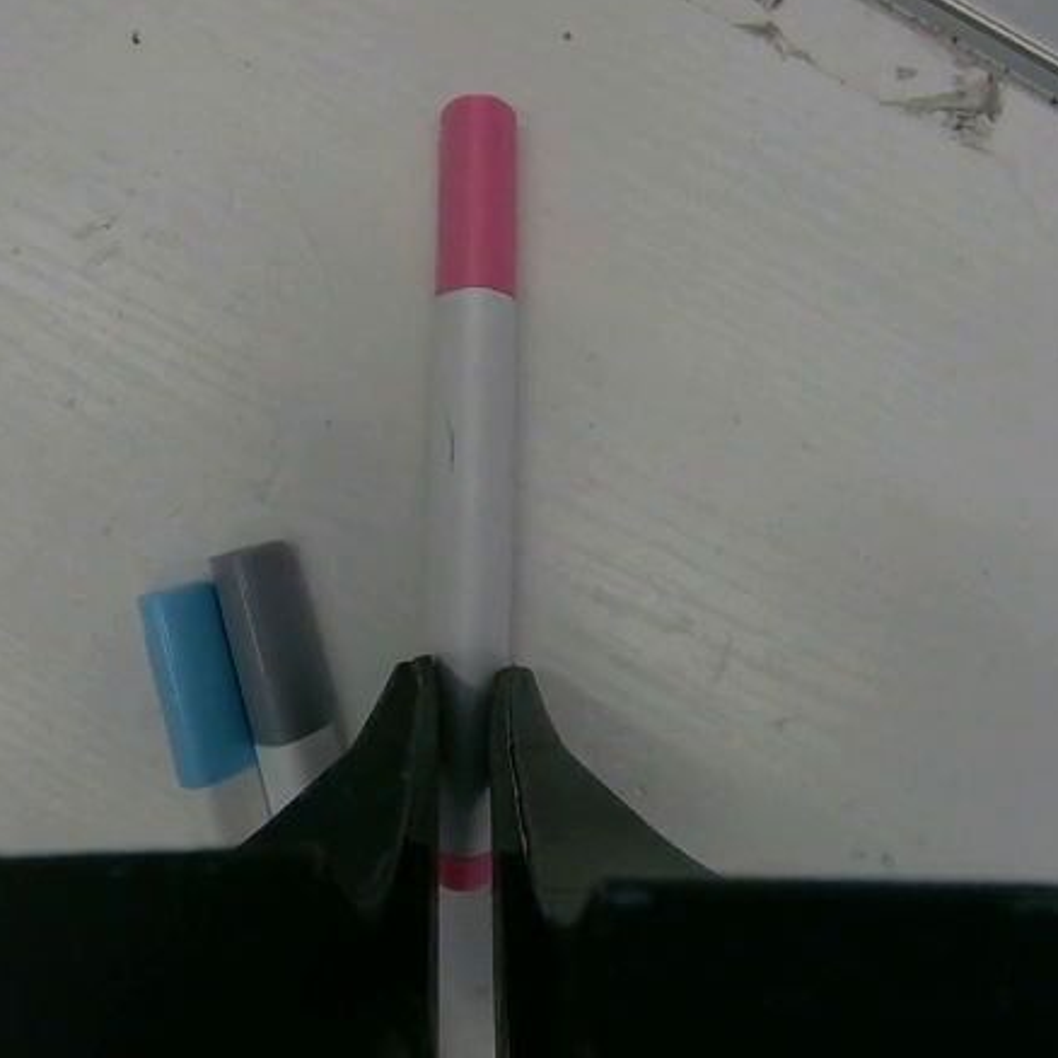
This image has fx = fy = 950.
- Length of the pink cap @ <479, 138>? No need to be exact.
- Looks like 1 in.
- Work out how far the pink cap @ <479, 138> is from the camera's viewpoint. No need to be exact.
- Estimated at 6 in.
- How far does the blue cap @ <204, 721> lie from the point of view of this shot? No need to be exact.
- About 6 in.
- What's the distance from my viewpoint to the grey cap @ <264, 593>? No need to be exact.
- Around 6 in.
